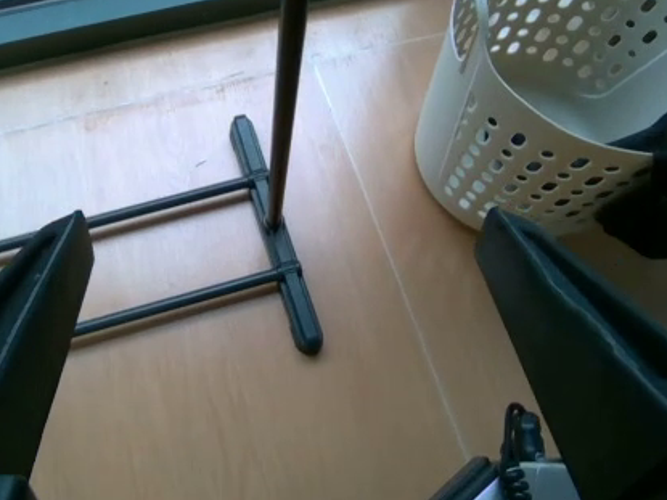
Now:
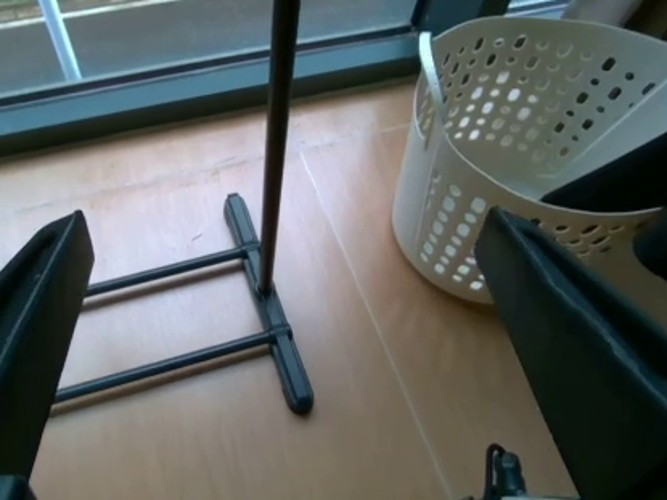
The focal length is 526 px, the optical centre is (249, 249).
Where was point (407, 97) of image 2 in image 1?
[439, 2]
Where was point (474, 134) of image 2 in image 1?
[514, 47]
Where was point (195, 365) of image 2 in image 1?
[199, 303]
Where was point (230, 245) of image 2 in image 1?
[236, 173]
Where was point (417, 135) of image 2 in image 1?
[451, 53]
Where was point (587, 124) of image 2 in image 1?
[649, 37]
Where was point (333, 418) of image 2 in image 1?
[343, 359]
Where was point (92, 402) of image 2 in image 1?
[97, 340]
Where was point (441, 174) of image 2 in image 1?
[477, 102]
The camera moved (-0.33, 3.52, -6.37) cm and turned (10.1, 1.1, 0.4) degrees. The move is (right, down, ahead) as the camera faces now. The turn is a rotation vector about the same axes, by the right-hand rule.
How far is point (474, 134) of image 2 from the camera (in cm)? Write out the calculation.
Same point in image 1: (514, 47)
Lens distortion: small
With the camera's turn undone = (514, 47) rotated by (-10.1, -1.1, -0.4) degrees = (488, 147)
Disparity in x = 488 − 474 = 14 px
Pixels from centre = 488 − 249 = 239 px
Depth = (focal length × move right − pixels from centre × move ahead) / disparity = (526 × (-0.33) − 239 × (-6.37)) / 14 = (-173.58 − (-1522.43)) / 14 = 1348.85 / 14 = 96.3 cm
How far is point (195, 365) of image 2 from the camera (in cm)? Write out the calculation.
Same point in image 1: (199, 303)
Lens distortion: small
With the camera's turn undone = (199, 303) rotated by (-10.1, -1.1, -0.4) degrees = (188, 400)
Disparity in y = 400 − 365 = 35 px
Pixels from centre = 400 − 249 = 151 px
Depth = (focal length × move down − pixels from centre × move ahead) / disparity = (526 × 3.52 − 151 × (-6.37)) / 35 = (1851.52 − (-961.87)) / 35 = 2813.39 / 35 = 80.4 cm
